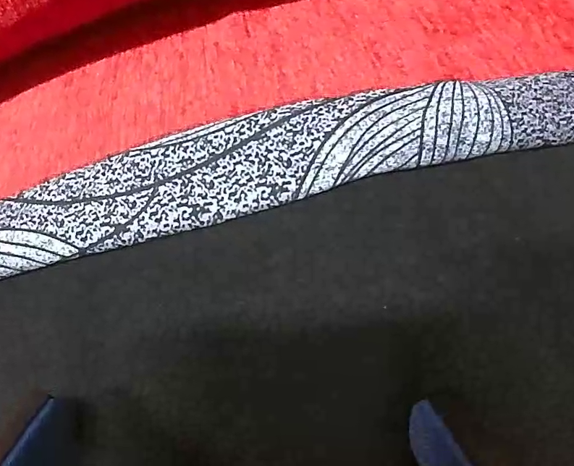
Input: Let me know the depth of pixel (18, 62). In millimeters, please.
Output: Depth: 202 millimeters.
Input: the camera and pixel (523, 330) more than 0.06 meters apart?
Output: Yes.
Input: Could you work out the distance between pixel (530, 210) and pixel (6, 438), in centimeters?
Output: They're about 15.7 centimeters apart.
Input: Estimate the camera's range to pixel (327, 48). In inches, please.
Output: 7.5 inches.
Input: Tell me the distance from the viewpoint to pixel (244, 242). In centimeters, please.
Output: Roughly 13.1 centimeters.
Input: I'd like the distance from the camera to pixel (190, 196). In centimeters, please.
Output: It's about 13.2 centimeters away.
